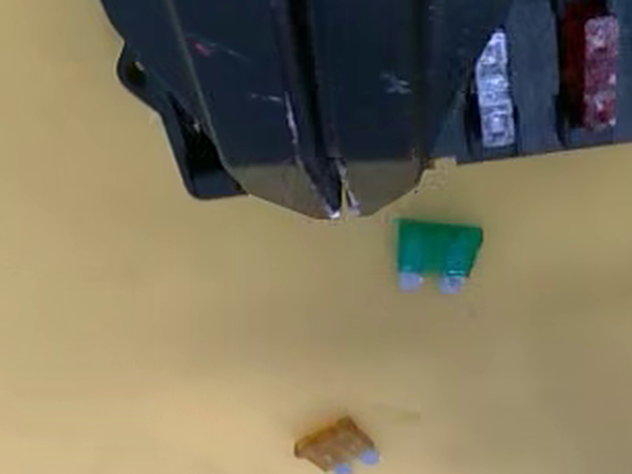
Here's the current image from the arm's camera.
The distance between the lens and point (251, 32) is 6.5 cm.
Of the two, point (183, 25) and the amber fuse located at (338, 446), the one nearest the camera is point (183, 25).
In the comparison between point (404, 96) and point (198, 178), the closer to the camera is point (404, 96).
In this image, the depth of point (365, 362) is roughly 20.3 cm.
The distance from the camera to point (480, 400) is 20.6 cm.
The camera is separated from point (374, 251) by 18.2 cm.
